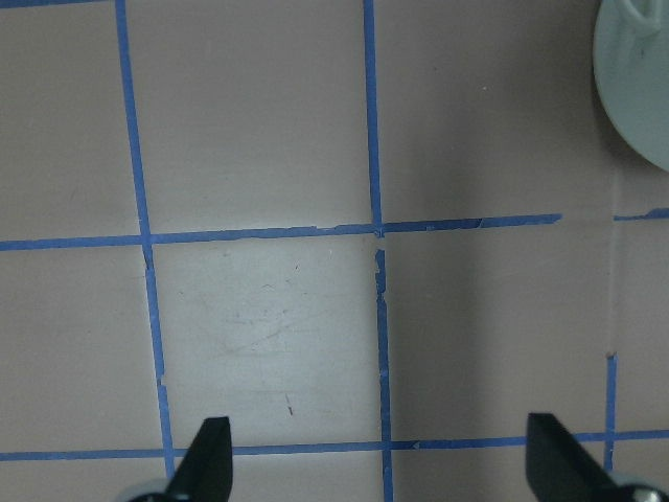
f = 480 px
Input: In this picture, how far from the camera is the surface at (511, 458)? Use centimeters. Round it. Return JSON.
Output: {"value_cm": 53}
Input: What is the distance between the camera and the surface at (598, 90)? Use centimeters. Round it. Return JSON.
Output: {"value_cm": 46}
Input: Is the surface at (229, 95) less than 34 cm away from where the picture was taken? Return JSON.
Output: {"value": false}
